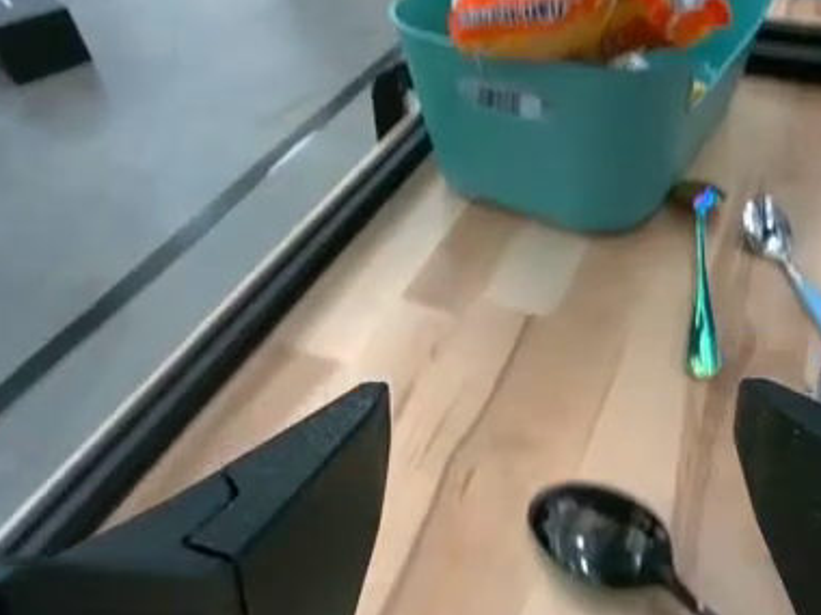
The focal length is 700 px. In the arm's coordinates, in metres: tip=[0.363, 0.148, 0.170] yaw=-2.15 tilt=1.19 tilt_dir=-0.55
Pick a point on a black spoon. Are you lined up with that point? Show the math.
Black spoon: pixel (610, 538)
Going straight down, the gripper lands: below the picture
Gap right in the picture ≈ 0.022 m
Gap up in the picture ≈ 0.071 m
Picture right, in the arm's axes = (cos(yaw), sin(yaw)) = (cos(-2.15), sin(-2.15)) = (-0.547, -0.837)
Picture up, in the arm's axes = (-sin(yaw), cos(yaw)) = (0.837, -0.547)
Move = gap right × picture right + gap up × picture up = 0.022 × (-0.547, -0.837) + 0.071 × (0.837, -0.547) = (0.047, -0.057) m
New position = tip + move = (0.363, 0.148) + (0.047, -0.057) = (0.410, 0.091) m
Length of the move = √(0.047² + (-0.057)²) = 0.074 m
Lined up (within 0.02 m)? 0.074 ≥ 0.02, so no
